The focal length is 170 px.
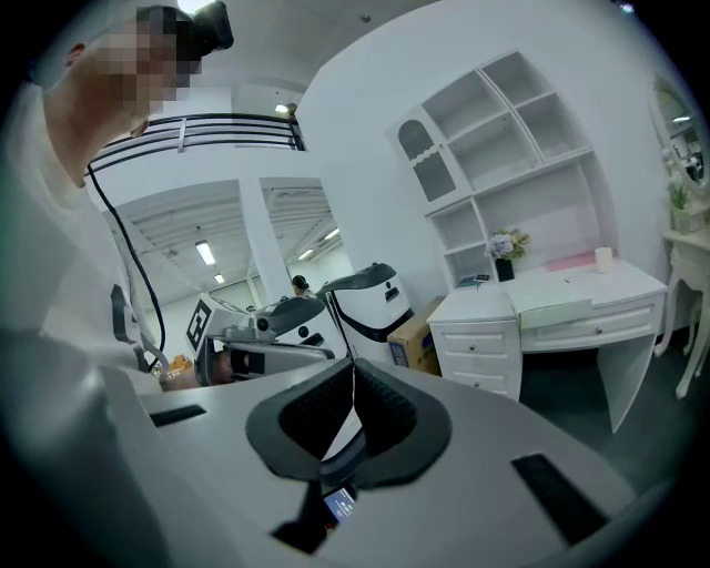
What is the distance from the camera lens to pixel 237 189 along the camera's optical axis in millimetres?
1472

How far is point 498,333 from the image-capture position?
51.6 cm

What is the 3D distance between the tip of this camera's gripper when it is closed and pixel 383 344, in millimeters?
1004

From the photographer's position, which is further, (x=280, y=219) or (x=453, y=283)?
(x=280, y=219)

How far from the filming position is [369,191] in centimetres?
148.3

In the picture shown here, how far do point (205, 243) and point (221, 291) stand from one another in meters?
2.721

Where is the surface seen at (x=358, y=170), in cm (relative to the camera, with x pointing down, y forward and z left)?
(-107.9, 149.0, -1.8)

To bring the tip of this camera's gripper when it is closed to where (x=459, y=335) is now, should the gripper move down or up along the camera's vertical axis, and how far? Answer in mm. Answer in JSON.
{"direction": "down", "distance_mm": 190}

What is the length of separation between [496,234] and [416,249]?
0.614 m

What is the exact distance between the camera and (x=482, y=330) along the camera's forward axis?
56.4 cm

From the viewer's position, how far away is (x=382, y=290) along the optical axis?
3.739 feet

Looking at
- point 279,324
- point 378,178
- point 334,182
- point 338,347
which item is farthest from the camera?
point 334,182

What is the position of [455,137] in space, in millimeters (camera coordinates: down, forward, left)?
(-762, 659, -525)

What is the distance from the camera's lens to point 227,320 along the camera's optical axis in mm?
160

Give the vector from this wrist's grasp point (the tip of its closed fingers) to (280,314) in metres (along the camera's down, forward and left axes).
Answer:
(0.106, 0.609, 0.342)

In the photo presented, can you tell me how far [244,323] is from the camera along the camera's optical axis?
0.589 feet

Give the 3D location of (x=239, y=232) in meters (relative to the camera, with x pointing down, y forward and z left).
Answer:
(-0.885, 2.720, 2.212)

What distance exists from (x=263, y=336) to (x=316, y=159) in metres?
2.371

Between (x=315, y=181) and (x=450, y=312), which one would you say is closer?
(x=450, y=312)

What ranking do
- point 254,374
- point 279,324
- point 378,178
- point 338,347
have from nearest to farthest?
point 254,374
point 279,324
point 338,347
point 378,178

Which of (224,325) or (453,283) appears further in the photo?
(453,283)

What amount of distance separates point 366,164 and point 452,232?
100.4cm

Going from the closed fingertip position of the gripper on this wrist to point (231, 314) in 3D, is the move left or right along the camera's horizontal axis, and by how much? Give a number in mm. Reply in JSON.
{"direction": "left", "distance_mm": 138}

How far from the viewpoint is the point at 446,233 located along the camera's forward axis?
106.3 cm

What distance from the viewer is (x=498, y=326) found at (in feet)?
1.679

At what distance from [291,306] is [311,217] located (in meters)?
3.054

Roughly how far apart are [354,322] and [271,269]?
928 mm
